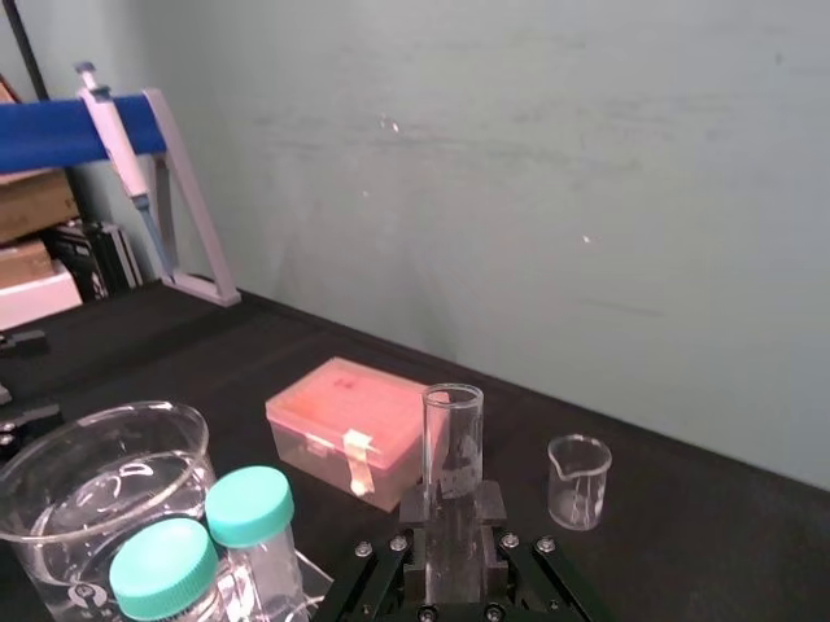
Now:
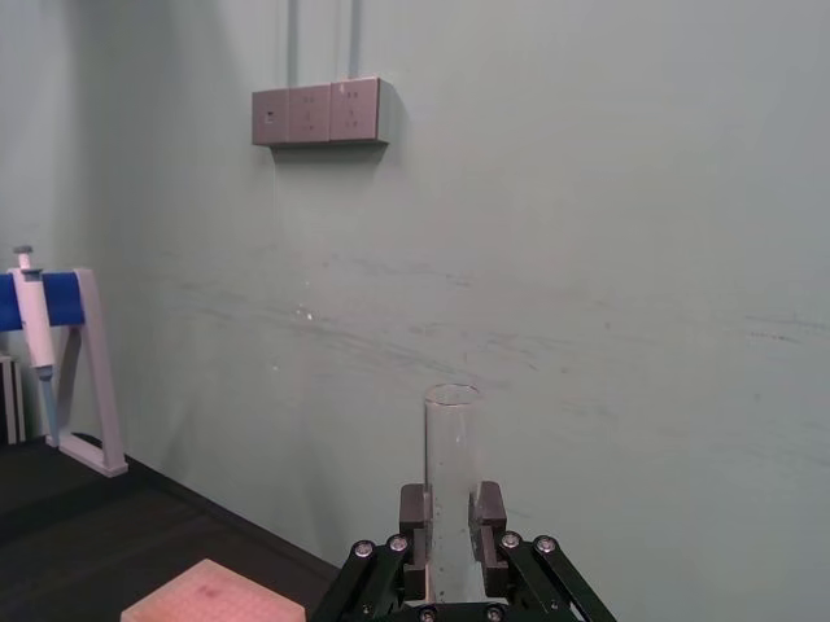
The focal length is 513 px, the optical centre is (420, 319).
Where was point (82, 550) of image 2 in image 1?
[216, 365]
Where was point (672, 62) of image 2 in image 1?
out of view
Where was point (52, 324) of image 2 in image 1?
[136, 152]
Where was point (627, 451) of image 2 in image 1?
[794, 224]
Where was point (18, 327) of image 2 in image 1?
[104, 156]
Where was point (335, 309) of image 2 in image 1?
[423, 111]
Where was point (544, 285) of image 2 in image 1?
[688, 24]
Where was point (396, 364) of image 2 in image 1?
[499, 165]
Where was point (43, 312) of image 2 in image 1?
[123, 138]
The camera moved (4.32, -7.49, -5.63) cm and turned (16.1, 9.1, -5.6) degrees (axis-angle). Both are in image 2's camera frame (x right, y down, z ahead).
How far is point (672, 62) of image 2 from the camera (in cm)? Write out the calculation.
Match in image 1: out of view, so can't triangulate
Depth by eye ≈ 57.7 cm
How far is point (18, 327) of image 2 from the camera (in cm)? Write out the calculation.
Match in image 1: (104, 156)
Lens distortion: small
With the camera's turn undone = (104, 156) rotated by (-16.1, -9.1, 5.6) degrees = (15, 260)
Shift in y = 260 - 327 = -67 px
Pixels from centre = 260 - 319 = -59 px
Depth = (focal length × move down - pixels from centre × move ahead) / shift = (513 × (-7.49) - (-59) × (-5.63)) / (-67) = (-3842.37 - 332.17) / (-67) = -4174.54 / (-67) = 62.3 cm
